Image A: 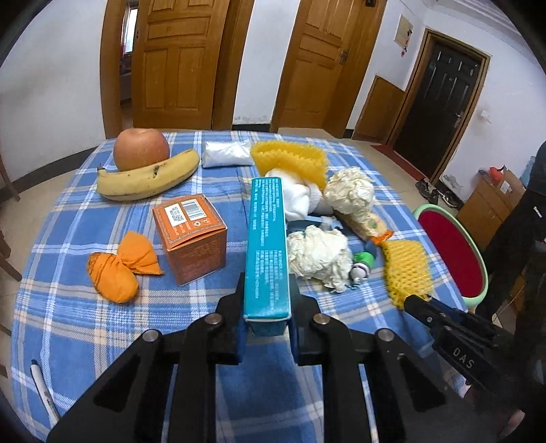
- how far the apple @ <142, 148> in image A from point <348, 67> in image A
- 234.4 centimeters.
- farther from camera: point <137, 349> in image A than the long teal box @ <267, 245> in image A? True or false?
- False.
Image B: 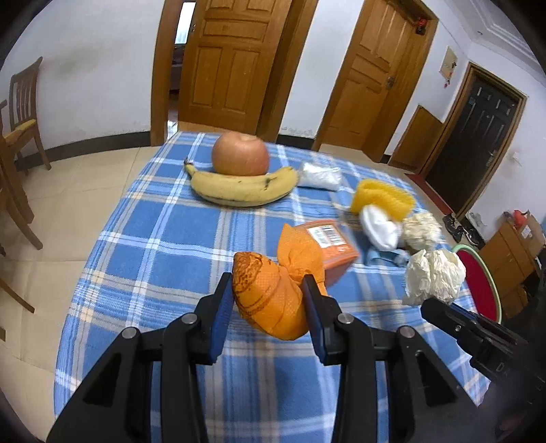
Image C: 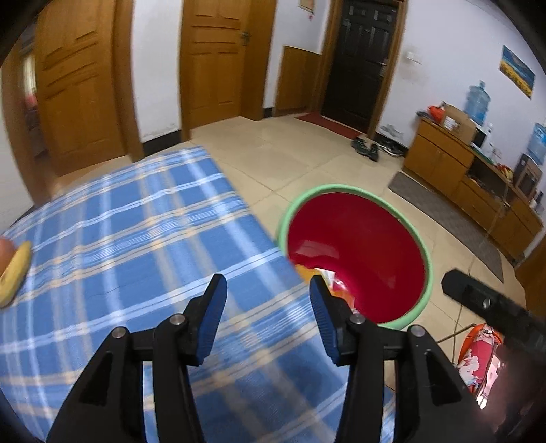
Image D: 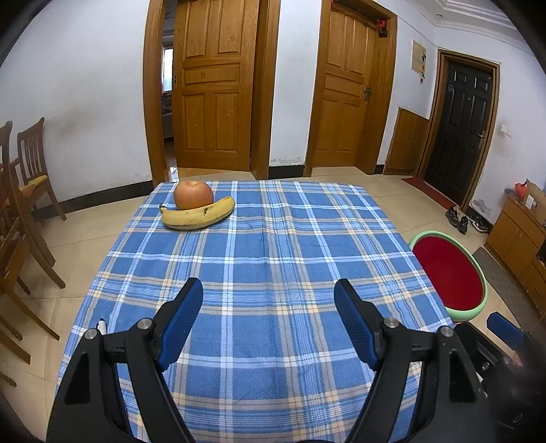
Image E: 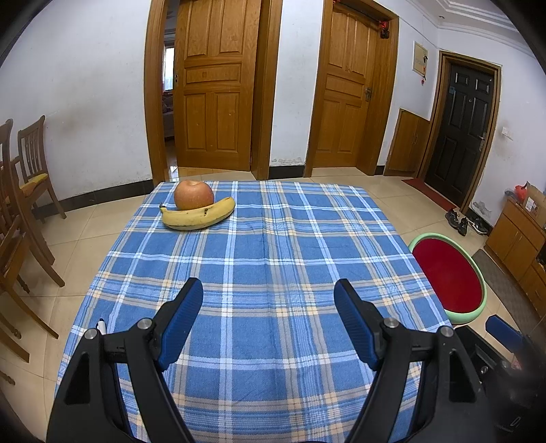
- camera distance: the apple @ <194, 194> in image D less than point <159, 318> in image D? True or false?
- False.
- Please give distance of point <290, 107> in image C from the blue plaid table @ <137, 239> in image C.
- 260.0 centimeters.
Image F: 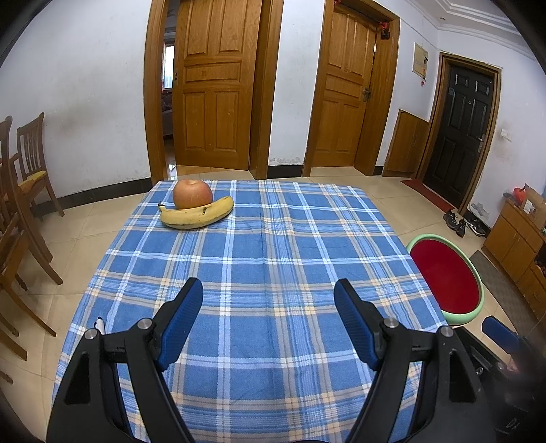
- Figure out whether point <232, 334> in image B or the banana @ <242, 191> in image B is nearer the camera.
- Point <232, 334> in image B.
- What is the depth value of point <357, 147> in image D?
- 222.9 centimeters.
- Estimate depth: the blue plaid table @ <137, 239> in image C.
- 20.5 centimeters.
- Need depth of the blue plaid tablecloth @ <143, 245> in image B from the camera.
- 17.3 centimeters.
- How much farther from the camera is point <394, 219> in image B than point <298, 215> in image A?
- 3.8 centimeters.
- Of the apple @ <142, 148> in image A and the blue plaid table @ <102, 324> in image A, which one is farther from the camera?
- The apple.
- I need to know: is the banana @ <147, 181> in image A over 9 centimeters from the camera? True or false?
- True.
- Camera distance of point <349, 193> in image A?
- 19.2 centimeters.
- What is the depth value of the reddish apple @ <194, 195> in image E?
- 34.6 centimeters.
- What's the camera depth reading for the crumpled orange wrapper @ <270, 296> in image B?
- 10.0 centimeters.
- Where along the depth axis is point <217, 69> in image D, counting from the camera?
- 139.0 centimeters.
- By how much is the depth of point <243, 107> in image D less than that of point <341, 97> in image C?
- 67.3 centimeters.
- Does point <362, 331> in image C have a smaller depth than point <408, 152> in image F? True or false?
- True.
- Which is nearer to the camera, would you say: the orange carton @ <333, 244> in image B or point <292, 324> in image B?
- Point <292, 324> in image B.
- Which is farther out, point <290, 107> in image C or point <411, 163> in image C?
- Point <290, 107> in image C.
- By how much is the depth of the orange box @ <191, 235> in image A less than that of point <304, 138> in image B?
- 153.5 centimeters.
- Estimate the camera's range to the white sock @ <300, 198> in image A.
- 19.3 centimeters.
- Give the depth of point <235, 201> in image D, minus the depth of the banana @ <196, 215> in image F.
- 9.8 centimeters.
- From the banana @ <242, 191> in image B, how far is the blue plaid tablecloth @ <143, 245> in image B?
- 11.6 centimeters.
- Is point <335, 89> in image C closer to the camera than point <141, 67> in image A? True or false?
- False.
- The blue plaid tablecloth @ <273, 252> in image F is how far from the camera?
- 32.0 centimeters.
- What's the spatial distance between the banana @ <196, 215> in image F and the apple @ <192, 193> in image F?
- 4.5 centimeters.
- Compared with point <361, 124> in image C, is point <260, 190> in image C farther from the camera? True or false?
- False.
